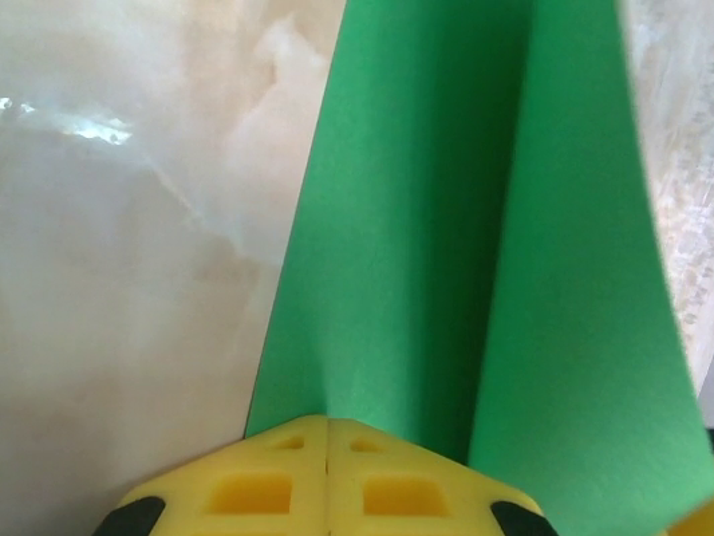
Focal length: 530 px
The range from the camera to the paper at (426, 193) is 0.097 m.
The depth of the spot at (687, 259) is 0.309 m.
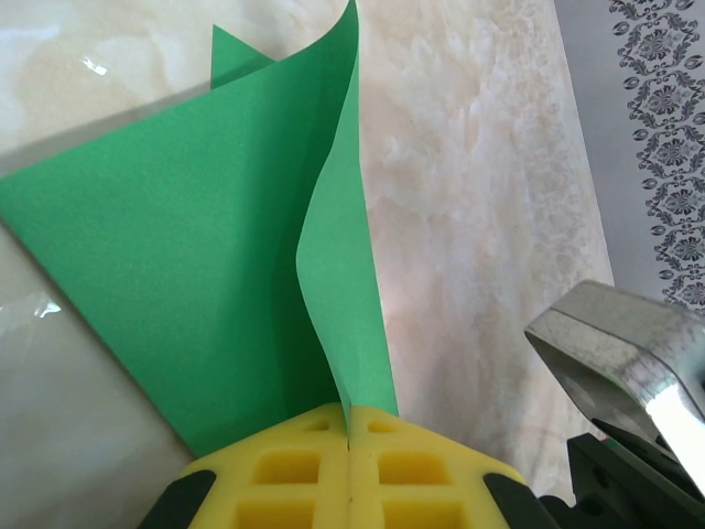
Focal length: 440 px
The range from the camera to the sheet at (198, 276) is 0.082 m.
The depth of the spot at (67, 153) is 0.067 m.
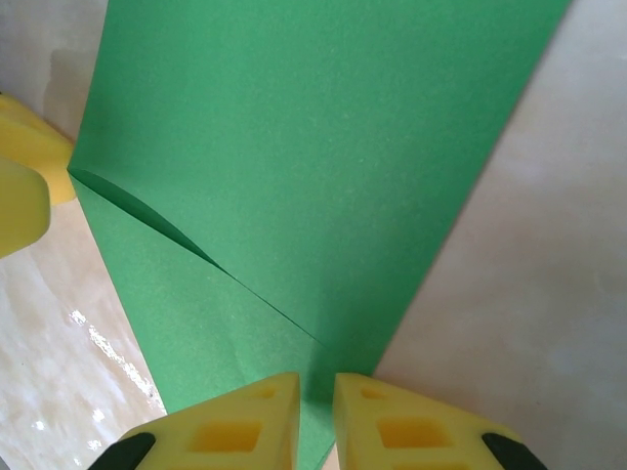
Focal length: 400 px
The range from the camera to the sheet at (297, 143) is 0.081 m.
The depth of the spot at (546, 343) is 0.069 m.
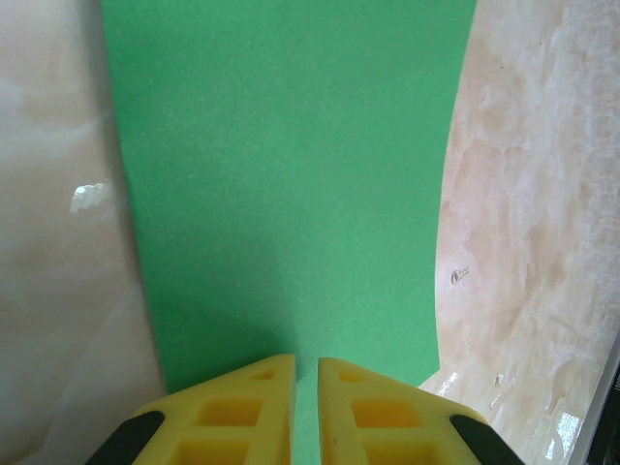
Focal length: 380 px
The range from the camera to the green paper at (291, 194) is 0.092 m.
The depth of the spot at (422, 53) is 0.120 m.
